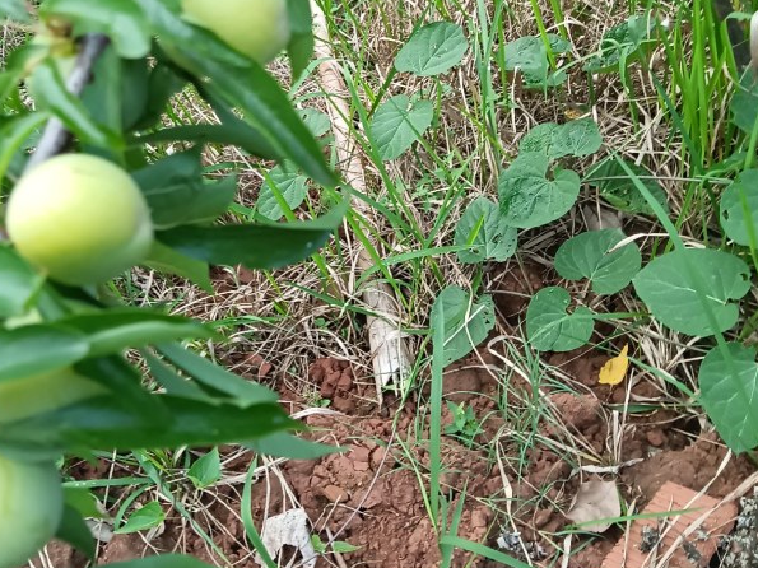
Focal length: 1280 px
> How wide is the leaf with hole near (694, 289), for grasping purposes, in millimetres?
~61 mm
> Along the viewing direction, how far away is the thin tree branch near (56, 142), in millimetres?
~399 mm
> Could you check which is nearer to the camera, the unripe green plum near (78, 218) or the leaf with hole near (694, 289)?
the unripe green plum
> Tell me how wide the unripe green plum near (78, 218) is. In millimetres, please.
~41 mm
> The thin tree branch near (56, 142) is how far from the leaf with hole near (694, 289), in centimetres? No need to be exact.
~61 cm
